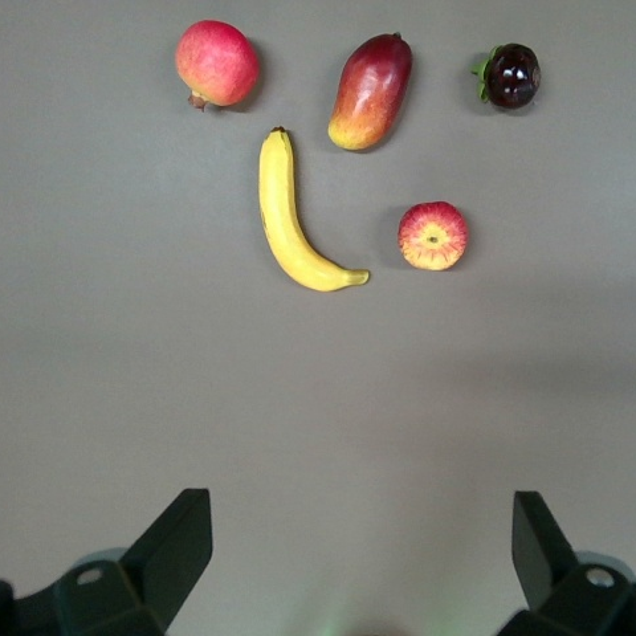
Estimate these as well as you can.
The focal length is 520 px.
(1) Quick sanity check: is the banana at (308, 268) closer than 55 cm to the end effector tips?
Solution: Yep.
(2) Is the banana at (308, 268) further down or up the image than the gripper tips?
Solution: Up.
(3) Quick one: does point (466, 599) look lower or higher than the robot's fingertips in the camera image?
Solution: Lower.
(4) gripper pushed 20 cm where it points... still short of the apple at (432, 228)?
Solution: Yep.
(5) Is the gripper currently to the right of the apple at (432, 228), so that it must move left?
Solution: Nope.
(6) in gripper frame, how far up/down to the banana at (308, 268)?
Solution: Up 8.8 cm.
